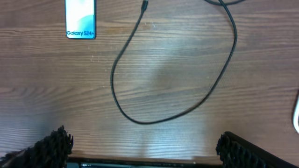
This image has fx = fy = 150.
**Fingertips: closer than 13 centimeters to the charger near [145, 122]? Answer yes or no.**
No

